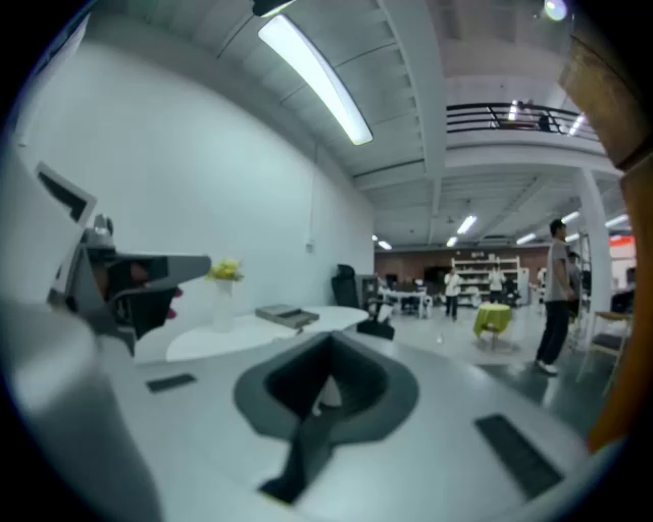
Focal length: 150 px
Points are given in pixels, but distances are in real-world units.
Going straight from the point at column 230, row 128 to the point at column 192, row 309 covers 116 centimetres.
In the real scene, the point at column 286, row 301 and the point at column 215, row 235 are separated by 71 centimetres, point to point.
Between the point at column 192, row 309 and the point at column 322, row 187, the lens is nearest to the point at column 192, row 309.
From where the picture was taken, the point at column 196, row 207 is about 66 centimetres away.
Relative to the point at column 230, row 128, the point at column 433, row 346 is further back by 143 centimetres.
